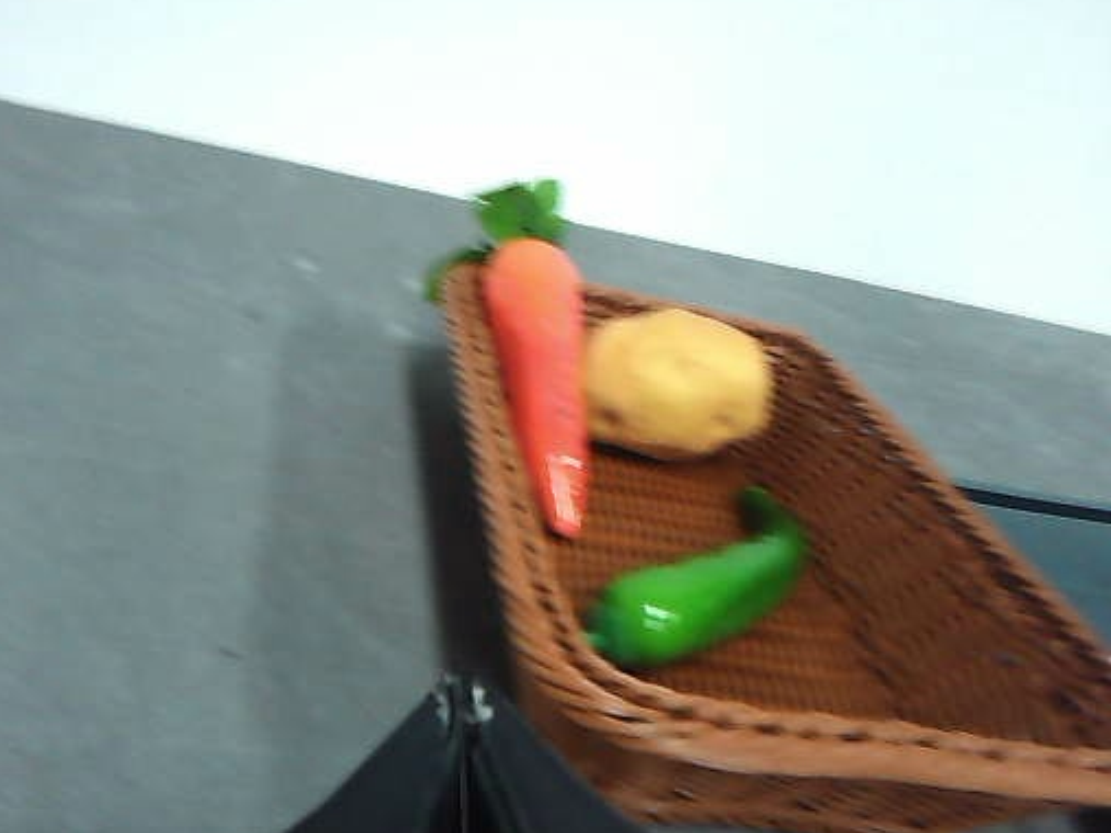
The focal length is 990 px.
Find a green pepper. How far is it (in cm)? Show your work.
Pixel: (704, 601)
Endpoints: (680, 560), (731, 637)
Apparent size = sqrt((731 - 680)**2 + (637 - 560)**2) = 92 px
Real size ~ 2.9 cm
Distance = focal length * real size / apparent size = 990 * 2.9 / 92 = 31.2 cm
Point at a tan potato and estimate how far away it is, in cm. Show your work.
Pixel: (682, 380)
Endpoints: (680, 310), (680, 452)
Apparent size = 452 - 310 = 142 px
Real size ~ 6.2 cm
Distance = focal length * real size / apparent size = 990 * 6.2 / 142 = 43.2 cm
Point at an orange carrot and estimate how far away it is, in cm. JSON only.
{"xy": [540, 378], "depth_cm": 39.1}
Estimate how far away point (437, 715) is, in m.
0.117
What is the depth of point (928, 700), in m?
0.341
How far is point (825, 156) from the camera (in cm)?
77.2
